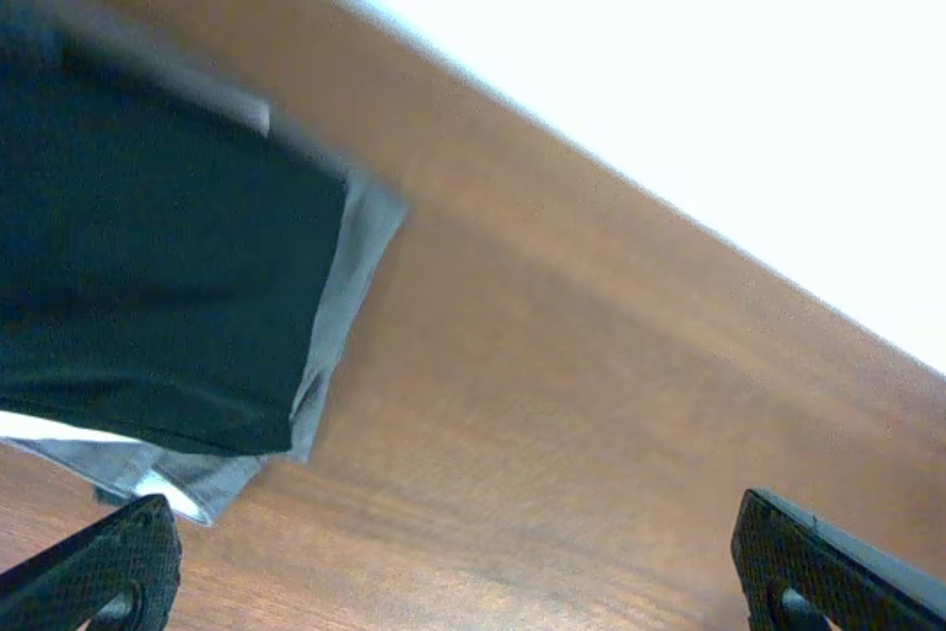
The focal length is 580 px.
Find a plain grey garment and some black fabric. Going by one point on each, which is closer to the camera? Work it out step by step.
Plain grey garment: pixel (130, 468), depth ~ 34.3 cm
Black fabric: pixel (114, 229), depth ~ 30.9 cm
Comparison: 30.9 < 34.3
Answer: black fabric
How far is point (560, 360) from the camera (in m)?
0.53
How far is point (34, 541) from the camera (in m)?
0.35
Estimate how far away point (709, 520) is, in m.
0.56
